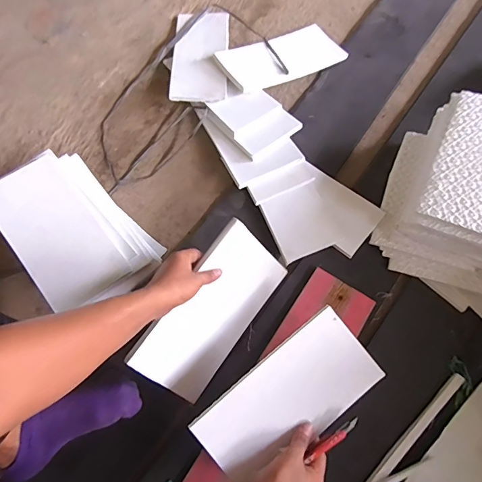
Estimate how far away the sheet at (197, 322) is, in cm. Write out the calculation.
Edge pixels: (261, 244), (157, 383)
Real size ~ 29.2 cm
Size in the image = sqrt((261 - 157)**2 + (383 - 244)**2) = 174 px
Focal length ~ 400 px
Distance from the camera = focal length * real size / size in the image = 400 * 29.2 / 174 = 67.1 cm
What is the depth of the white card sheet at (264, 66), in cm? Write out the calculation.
Edge pixels: (225, 74), (335, 43)
Real size ~ 25.8 cm
Size in the image = sqrt((335 - 225)**2 + (74 - 43)**2) = 114 px
Distance from the camera = focal length * real size / size in the image = 400 * 25.8 / 114 = 90.5 cm
